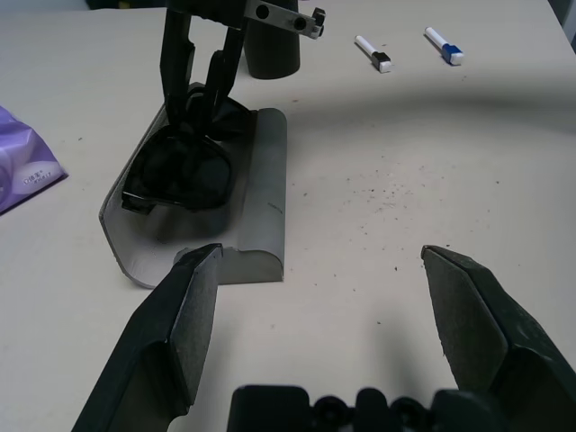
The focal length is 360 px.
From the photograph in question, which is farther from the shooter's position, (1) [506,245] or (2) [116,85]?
(2) [116,85]

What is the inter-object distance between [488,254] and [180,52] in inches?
7.76

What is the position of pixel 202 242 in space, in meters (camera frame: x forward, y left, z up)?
(0.209, 0.051, -0.013)

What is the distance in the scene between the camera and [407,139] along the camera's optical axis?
27.1 centimetres

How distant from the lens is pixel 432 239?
7.60 inches

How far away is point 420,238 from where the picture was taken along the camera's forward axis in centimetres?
19.5

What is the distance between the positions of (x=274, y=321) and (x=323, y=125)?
18.9cm

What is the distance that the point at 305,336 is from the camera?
16.0 cm

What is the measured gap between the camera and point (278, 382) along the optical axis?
0.15 m

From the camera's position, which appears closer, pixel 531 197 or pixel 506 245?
pixel 506 245

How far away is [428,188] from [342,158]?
0.218 feet

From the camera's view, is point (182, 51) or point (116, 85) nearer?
point (182, 51)

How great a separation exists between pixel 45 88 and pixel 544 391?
572 millimetres

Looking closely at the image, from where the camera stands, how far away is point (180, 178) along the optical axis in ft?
0.60

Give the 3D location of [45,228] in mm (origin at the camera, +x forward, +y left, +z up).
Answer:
(241, 169, -6)

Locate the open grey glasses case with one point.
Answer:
(256, 193)

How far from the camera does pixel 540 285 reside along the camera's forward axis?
164 mm

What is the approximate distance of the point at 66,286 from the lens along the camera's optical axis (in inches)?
7.83
